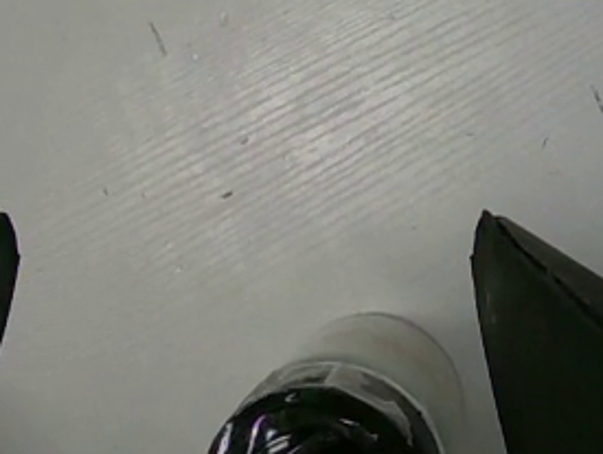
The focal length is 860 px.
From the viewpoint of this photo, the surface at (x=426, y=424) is 0.230 m away.
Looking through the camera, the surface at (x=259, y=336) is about 0.336 m away.
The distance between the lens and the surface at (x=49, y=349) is 0.356 m.
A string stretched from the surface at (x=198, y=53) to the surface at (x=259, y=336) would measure 0.113 m.
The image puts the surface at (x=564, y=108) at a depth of 0.308 m.
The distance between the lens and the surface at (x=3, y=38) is 0.353 m.
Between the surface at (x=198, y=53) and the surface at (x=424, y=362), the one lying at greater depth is the surface at (x=198, y=53).
